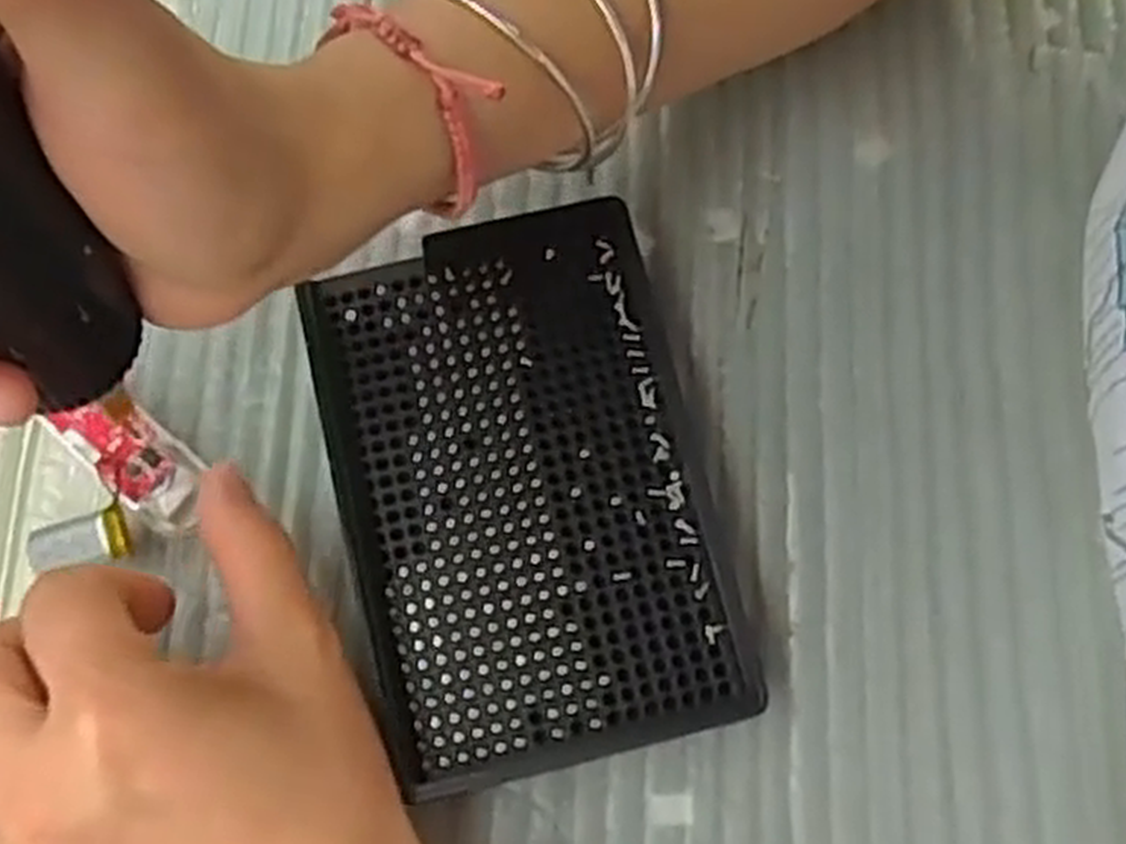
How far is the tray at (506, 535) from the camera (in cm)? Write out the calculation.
Endpoints: (456, 229), (590, 762)
Actual span ≈ 14.3 cm
Span in the image = sqrt((590 - 456)^2 + (762 - 229)^2) = 550 px
Focal length ≈ 1180 px
Distance from the camera = focal length * actual span / span in the image = 1180 * 14.3 / 550 = 30.7 cm
